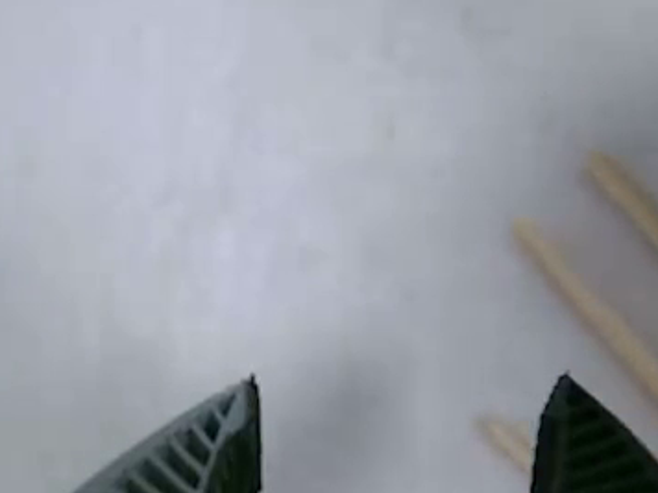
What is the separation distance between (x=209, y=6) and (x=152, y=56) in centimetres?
2.2

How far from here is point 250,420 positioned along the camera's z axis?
120 mm

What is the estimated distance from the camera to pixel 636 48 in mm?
202

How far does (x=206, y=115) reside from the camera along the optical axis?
0.722 feet

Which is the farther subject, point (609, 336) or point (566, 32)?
point (566, 32)

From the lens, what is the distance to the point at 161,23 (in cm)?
23.5

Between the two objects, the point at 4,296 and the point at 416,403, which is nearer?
the point at 416,403

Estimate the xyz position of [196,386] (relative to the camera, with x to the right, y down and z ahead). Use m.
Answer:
(-0.030, 0.032, 0.192)

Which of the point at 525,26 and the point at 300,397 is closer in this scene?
the point at 300,397

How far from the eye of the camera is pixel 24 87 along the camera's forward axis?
0.236 m

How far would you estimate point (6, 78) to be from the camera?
23.9 centimetres

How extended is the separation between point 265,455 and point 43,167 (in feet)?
0.333

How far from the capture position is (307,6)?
0.745 feet

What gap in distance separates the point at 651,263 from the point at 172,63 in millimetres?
133

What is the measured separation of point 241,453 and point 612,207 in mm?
111

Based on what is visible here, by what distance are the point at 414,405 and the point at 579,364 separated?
3.6 cm

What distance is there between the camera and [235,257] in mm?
202

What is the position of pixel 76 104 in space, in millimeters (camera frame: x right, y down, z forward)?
(-70, -39, 230)

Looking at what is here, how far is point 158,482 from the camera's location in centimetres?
10.6

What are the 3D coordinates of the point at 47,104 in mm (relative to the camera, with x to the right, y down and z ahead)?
(-79, -40, 232)

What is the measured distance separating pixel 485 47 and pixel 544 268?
0.061m
